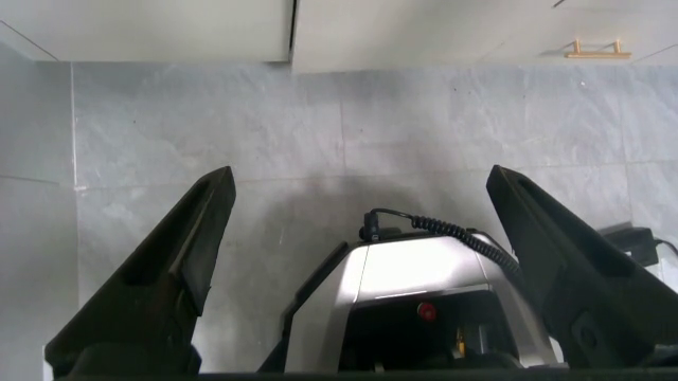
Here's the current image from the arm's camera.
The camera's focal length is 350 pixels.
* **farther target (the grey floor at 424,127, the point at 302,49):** The grey floor at 424,127.
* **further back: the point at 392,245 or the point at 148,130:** The point at 148,130.
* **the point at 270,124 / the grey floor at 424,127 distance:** 0.362 m.
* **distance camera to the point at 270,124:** 0.766 m.
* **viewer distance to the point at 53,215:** 0.635 m.
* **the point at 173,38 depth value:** 0.542 m.
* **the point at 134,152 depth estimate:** 0.719 m.
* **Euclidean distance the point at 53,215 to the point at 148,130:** 0.232 m.
